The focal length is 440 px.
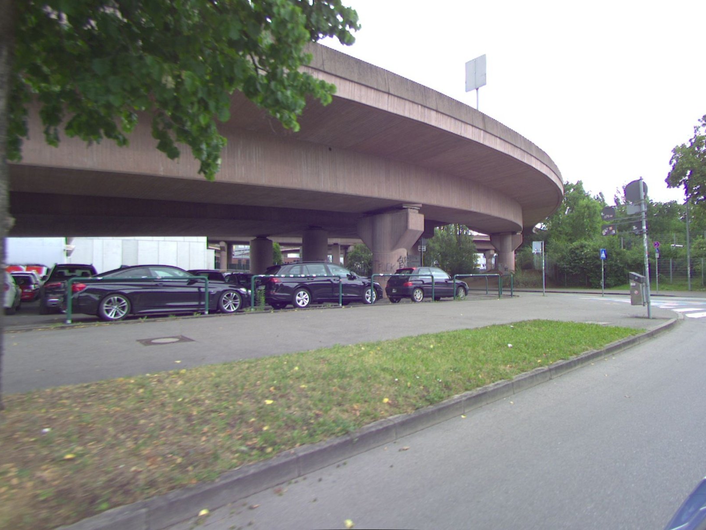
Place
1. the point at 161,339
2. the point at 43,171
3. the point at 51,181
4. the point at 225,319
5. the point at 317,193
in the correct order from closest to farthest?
the point at 161,339 → the point at 225,319 → the point at 43,171 → the point at 51,181 → the point at 317,193

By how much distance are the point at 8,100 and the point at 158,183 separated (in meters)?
13.3

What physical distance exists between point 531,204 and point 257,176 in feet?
123

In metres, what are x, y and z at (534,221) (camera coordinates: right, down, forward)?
(30.96, -7.09, 73.74)

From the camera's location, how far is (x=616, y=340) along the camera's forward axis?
7.61 m

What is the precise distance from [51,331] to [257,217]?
21031 millimetres

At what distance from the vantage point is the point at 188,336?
8.06 meters

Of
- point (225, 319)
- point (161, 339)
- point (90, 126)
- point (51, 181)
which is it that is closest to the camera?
point (90, 126)

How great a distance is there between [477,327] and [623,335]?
8.73ft

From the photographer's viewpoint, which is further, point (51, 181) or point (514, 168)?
point (514, 168)

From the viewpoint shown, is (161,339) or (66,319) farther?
(66,319)

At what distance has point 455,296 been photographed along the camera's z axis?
17.4 meters

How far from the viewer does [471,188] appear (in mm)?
28796

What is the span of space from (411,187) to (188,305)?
48.6 ft

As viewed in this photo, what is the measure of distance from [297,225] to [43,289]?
846 inches

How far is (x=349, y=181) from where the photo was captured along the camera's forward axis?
20028mm

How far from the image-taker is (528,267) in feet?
188

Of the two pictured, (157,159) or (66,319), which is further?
(157,159)

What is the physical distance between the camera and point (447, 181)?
86.0 feet

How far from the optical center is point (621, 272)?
39.5 metres

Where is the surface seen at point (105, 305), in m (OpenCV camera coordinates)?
(-5.94, 0.94, 10.73)

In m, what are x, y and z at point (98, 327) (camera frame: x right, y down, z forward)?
(-5.27, 1.24, 9.27)

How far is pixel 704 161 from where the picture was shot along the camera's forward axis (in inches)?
1178
